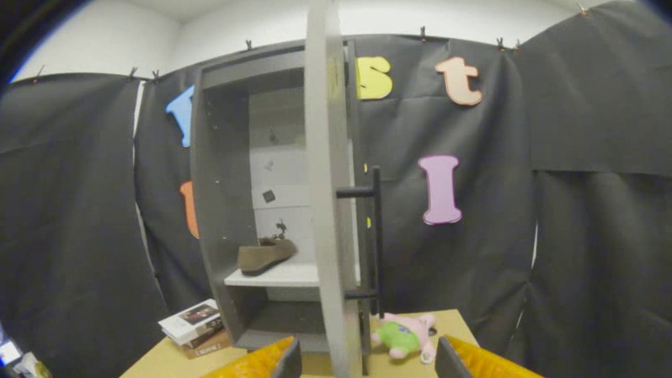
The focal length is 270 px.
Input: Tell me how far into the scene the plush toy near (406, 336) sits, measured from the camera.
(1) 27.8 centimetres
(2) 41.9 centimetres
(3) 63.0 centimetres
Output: 3
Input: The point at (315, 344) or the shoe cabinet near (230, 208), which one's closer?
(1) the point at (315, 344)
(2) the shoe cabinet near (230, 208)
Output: 1
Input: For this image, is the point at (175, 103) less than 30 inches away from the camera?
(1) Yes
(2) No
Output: 2
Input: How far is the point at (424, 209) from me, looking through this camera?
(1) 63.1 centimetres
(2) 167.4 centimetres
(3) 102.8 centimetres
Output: 3
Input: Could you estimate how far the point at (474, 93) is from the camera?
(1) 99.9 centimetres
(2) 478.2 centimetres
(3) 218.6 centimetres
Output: 1
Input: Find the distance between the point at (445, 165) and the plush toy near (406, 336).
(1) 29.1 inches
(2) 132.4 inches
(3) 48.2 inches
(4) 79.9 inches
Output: 1
